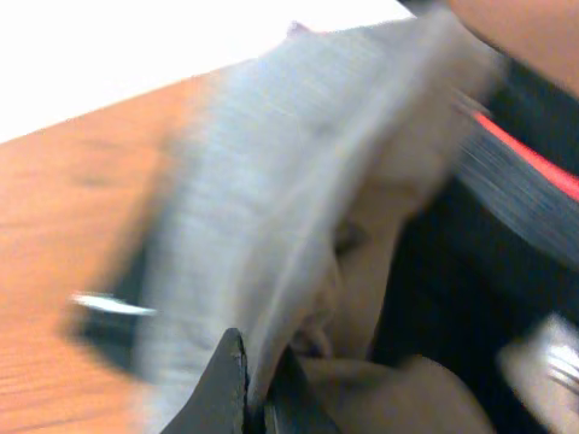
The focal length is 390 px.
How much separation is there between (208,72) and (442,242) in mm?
255

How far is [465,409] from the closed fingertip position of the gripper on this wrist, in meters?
0.151

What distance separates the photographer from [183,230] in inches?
11.61

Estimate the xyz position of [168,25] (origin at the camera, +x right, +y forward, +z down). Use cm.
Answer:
(-10.7, 33.4, -16.8)

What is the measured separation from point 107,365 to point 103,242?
0.335 feet

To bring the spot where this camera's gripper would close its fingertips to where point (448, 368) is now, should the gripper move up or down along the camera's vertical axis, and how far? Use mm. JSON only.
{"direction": "down", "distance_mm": 45}

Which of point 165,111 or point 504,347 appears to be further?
point 165,111

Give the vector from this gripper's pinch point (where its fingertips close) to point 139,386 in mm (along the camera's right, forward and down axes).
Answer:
(-101, 182, 89)

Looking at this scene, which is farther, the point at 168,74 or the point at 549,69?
the point at 168,74

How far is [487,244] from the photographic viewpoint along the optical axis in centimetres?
22.9

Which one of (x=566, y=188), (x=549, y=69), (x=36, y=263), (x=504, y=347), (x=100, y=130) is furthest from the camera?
(x=100, y=130)

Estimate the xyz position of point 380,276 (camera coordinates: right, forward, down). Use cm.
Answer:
(5.3, 23.8, 3.5)

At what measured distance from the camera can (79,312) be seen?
308mm

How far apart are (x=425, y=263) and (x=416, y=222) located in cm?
2.6

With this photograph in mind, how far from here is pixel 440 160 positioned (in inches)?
9.93

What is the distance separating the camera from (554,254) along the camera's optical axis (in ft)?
0.690

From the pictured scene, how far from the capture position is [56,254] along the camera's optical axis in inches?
13.11

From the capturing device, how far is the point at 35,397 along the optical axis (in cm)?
29.1

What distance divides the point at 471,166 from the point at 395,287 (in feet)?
0.289

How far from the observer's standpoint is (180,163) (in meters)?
0.326

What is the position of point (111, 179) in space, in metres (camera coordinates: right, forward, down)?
(-0.164, 0.347, -0.035)

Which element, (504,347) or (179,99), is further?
(179,99)

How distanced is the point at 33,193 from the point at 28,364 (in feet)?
0.531

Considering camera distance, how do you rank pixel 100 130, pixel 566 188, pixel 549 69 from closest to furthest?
pixel 566 188, pixel 549 69, pixel 100 130

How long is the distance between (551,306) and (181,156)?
0.273m

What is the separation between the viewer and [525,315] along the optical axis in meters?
0.203

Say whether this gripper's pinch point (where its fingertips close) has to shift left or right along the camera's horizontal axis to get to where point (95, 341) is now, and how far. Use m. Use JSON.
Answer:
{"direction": "left", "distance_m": 0.144}
